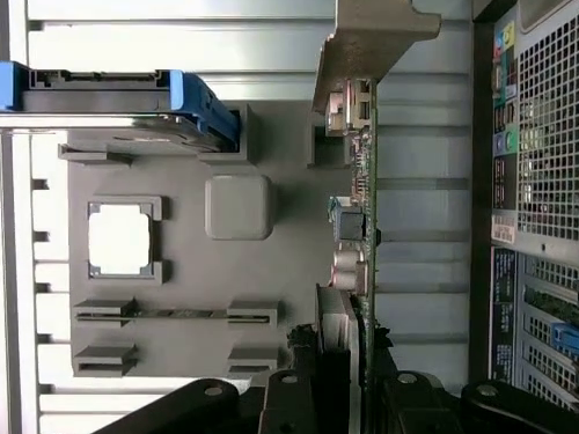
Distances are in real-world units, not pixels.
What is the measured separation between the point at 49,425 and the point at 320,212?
0.27 m

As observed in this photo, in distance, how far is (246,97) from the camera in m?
0.34

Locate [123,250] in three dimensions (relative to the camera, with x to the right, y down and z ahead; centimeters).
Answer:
(-11.9, 2.4, 33.3)

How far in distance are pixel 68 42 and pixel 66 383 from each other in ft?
0.87

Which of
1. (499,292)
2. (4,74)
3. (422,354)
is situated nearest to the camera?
(4,74)

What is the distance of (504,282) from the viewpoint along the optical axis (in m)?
0.32

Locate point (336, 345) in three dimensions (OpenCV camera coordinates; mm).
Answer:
(14, 38, 134)

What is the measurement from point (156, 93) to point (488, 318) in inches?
10.70

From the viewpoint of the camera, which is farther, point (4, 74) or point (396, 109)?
point (396, 109)

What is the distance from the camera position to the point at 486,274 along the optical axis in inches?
12.75

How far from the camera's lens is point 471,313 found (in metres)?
0.33

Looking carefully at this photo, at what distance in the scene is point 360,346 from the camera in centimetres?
13.1

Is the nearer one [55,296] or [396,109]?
[396,109]

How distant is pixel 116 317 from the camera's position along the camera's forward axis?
0.32 metres

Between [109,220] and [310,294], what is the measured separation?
156mm

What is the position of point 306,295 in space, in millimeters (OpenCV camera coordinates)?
(13, 59, 344)

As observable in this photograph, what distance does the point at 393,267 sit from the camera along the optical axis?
0.34 m

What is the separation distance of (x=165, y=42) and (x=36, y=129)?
0.555ft

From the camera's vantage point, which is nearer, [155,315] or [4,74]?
[4,74]

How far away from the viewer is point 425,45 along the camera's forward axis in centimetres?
33.2

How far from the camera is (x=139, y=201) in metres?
0.33

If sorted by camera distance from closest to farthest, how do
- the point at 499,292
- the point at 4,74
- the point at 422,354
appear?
the point at 4,74
the point at 499,292
the point at 422,354

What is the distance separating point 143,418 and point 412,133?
0.29 m
